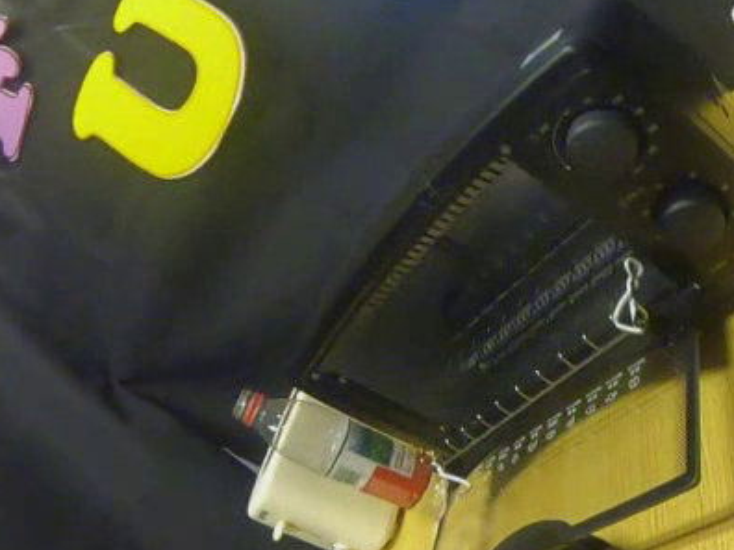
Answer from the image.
What is the depth value of the spot at pixel 456,156?
1: 58.4 centimetres 2: 29.8 centimetres
2: 29.8 centimetres
Work out how far the spot at pixel 456,156 is from the spot at pixel 477,182.
1: 3.1 centimetres 2: 8.3 centimetres 3: 5.1 centimetres 4: 1.9 centimetres
4: 1.9 centimetres
distance camera the spot at pixel 401,487
1: 466.5 centimetres 2: 108.2 centimetres 3: 224.6 centimetres 4: 52.1 centimetres
4: 52.1 centimetres
Q: distance between the spot at pixel 562,452 and the spot at pixel 306,69?
1: 211.7 centimetres 2: 111.2 centimetres 3: 58.4 centimetres
3: 58.4 centimetres
Let me know the depth of the spot at pixel 477,182.
1: 30.2 centimetres 2: 62.4 centimetres
1: 30.2 centimetres
the depth at the spot at pixel 367,254?
1: 211.7 centimetres 2: 36.8 centimetres 3: 118.2 centimetres 4: 65.9 centimetres
2: 36.8 centimetres
Tell which is farther away: the spot at pixel 286,108 or the spot at pixel 562,452.
1: the spot at pixel 286,108 2: the spot at pixel 562,452
1: the spot at pixel 286,108
